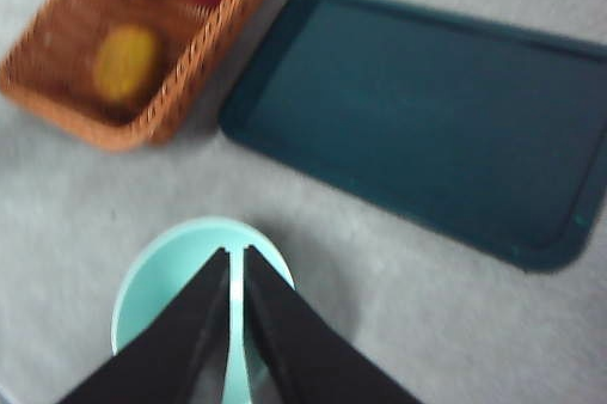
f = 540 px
<question>What depth does the camera see the dark tray at pixel 415,114 at (m)? Return JSON.</question>
<answer>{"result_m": 0.39}</answer>
<question>Straight-line distance, gripper fingertips to the bowl at pixel 155,269 (m)? Return JSON.</question>
<answer>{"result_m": 0.25}</answer>
<question>Do I correct left or right to get aligned with the dark tray at pixel 415,114? Return JSON.</question>
<answer>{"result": "right"}</answer>
